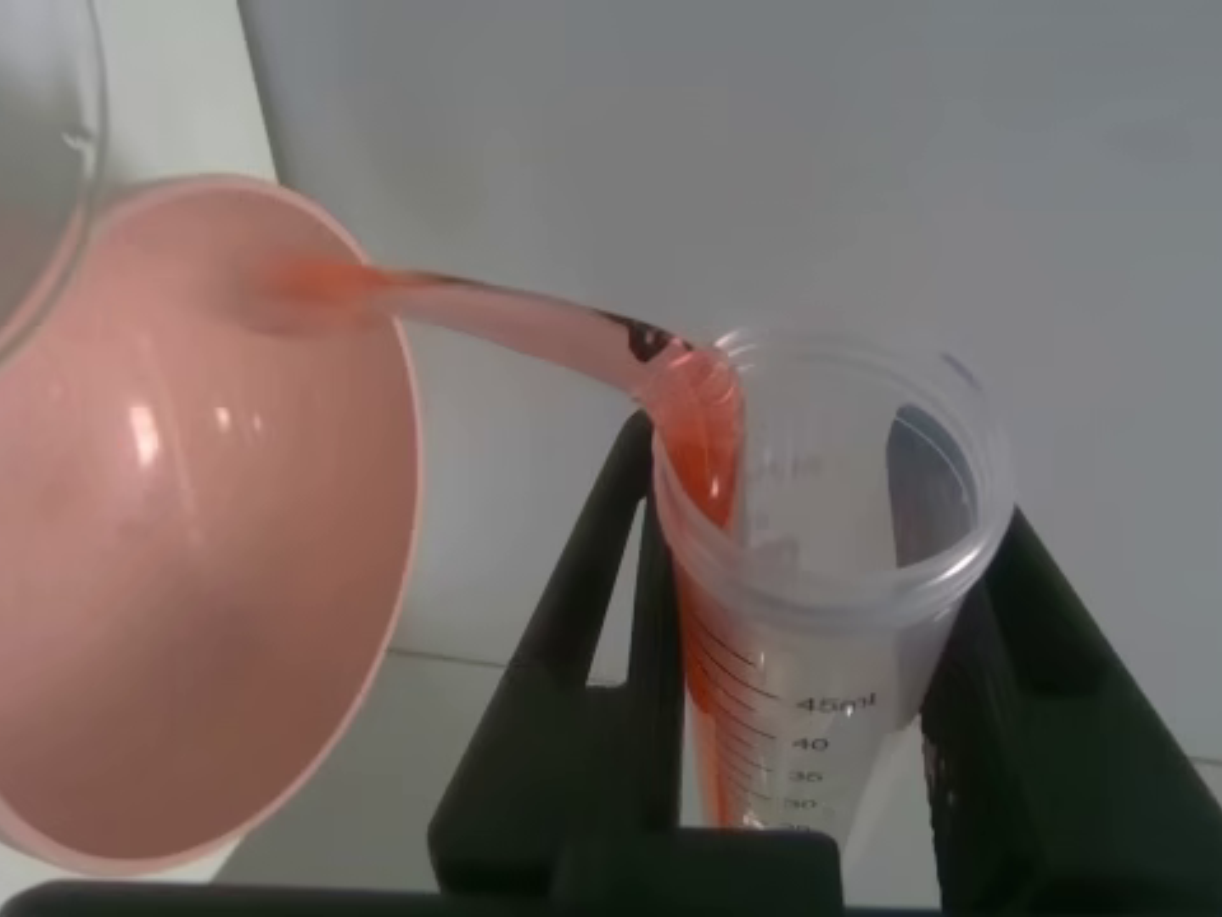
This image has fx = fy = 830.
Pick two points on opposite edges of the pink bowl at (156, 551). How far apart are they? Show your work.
Real size ≈ 14.1 cm
Edge pixels: (51, 863), (299, 196)
Size in pixels = sqrt((299 - 51)^2 + (863 - 196)^2) = 712 px
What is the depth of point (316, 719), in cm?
22.0
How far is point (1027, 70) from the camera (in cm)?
23.6
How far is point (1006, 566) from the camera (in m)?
0.096
